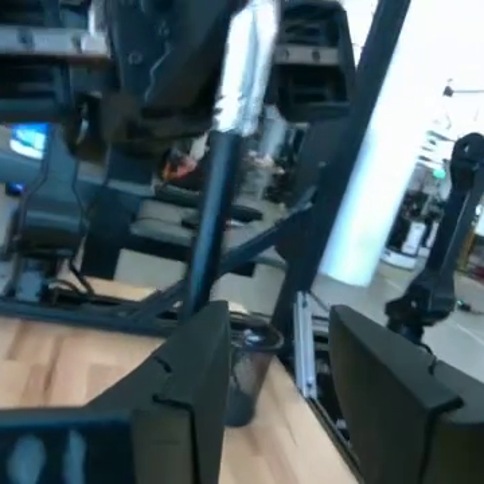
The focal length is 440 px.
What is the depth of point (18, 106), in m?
0.165
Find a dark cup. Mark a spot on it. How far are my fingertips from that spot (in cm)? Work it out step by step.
Where the fingertips would meet: at (286, 322), depth ≈ 11.0 cm
Dark cup: at (256, 336), depth ≈ 45.7 cm
Forward = object depth - fingertip depth = 45.7 - 11.0 = 34.7 cm
Right of the fingertips ≈ 0.1 cm
Down from the fingertips ≈ 7.6 cm
Distance = √(forward² + right² + down²) = √(34.7² + 0.1² + 7.6²) = 35.5 cm
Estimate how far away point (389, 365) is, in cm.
7.3
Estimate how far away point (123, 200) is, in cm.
88.2
